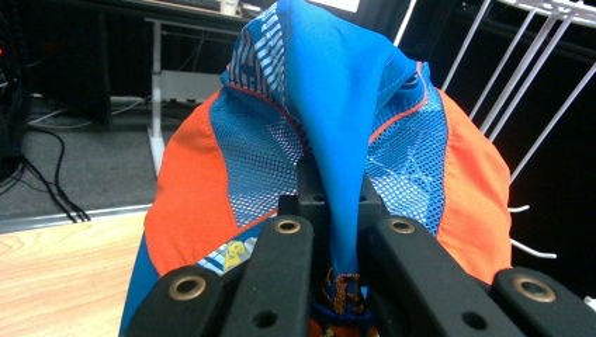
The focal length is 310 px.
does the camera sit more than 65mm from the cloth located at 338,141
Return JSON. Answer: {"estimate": true}
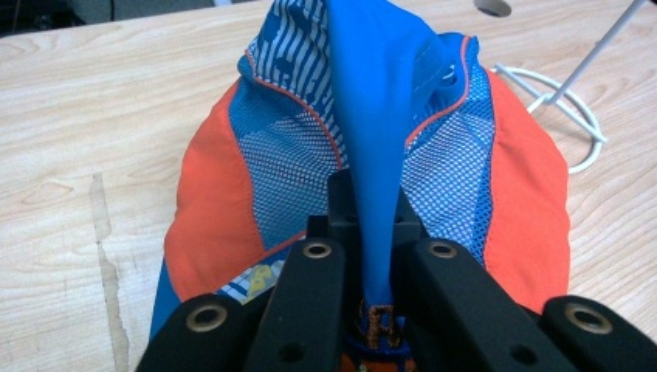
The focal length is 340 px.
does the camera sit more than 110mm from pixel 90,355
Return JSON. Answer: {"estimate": true}
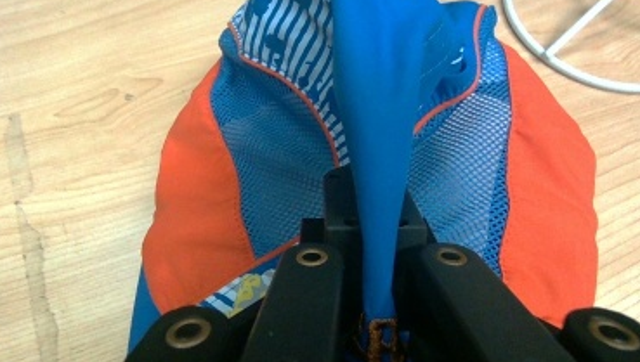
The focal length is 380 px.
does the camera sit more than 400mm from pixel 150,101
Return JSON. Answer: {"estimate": false}
